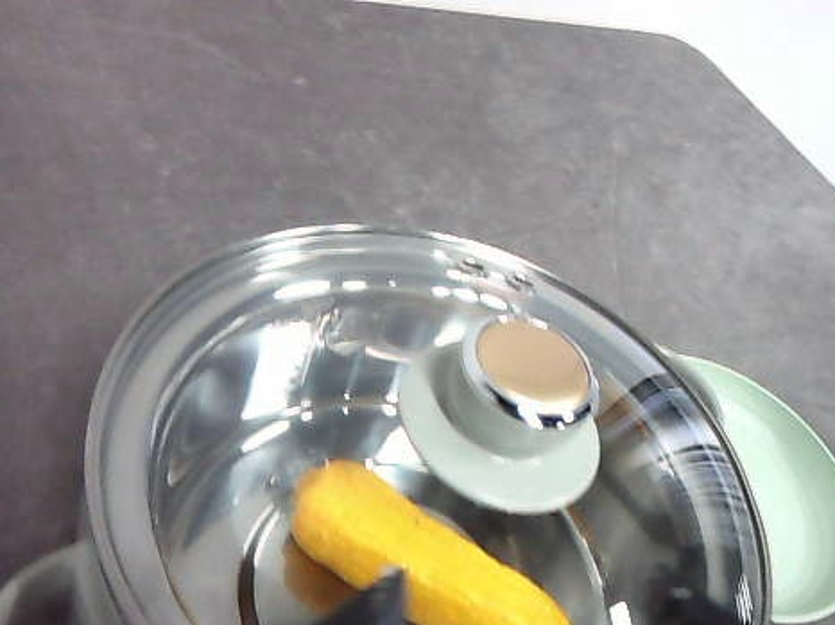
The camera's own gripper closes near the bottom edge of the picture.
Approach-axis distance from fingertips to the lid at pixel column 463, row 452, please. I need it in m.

0.119 metres.

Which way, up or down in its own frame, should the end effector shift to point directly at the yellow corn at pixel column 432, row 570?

Down.

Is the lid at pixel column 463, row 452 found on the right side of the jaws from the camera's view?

No.

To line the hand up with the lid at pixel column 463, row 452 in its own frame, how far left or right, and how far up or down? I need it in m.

0.021 metres left, then 0.023 metres down.

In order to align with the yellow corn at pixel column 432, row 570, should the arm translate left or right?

Left.

